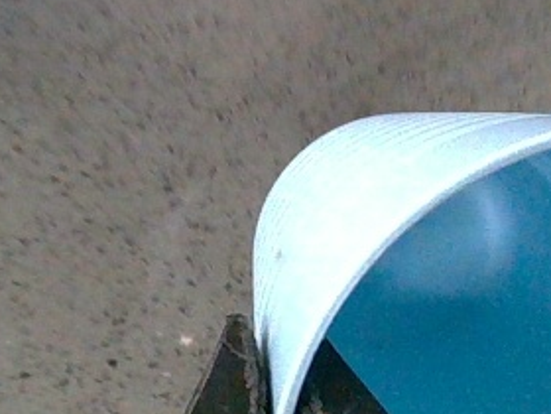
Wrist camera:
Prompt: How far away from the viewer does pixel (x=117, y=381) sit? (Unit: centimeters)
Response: Its depth is about 25.6 centimeters.

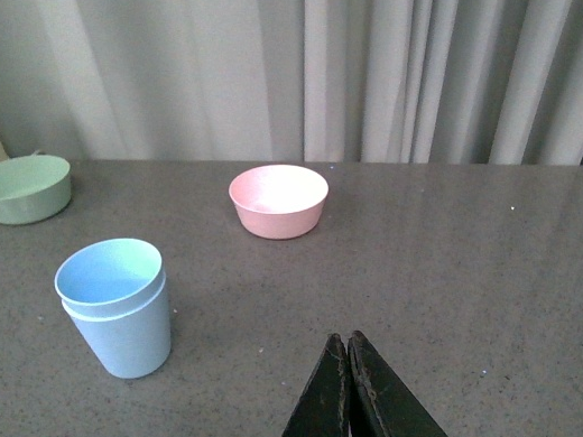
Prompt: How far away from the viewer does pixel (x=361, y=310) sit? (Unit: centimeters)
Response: Its depth is about 43.0 centimeters.

